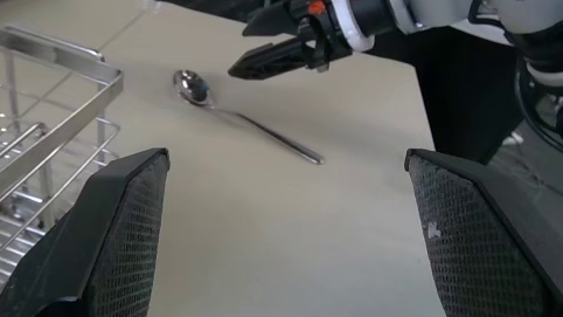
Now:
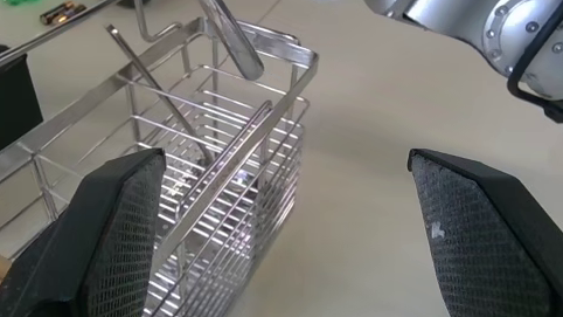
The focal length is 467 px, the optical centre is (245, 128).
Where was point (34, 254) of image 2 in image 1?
on the gripper
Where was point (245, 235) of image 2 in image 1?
hidden
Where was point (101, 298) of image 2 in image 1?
on the gripper
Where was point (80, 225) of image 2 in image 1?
on the gripper
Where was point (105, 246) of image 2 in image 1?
on the gripper
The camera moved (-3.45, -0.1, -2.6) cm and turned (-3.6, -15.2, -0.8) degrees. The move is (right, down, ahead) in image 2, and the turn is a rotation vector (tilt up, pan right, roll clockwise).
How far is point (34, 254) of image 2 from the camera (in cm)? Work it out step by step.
Match in image 1: it moves with the camera, so can't triangulate
Depth ≈ 6.5 cm
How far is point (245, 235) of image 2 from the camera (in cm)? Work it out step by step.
Match in image 1: hidden, so can't triangulate
Depth ≈ 28.3 cm
